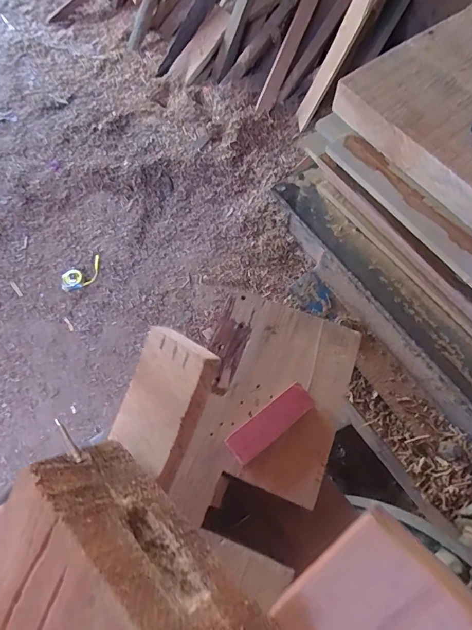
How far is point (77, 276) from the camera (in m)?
1.34
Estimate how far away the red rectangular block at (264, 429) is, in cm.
29.5
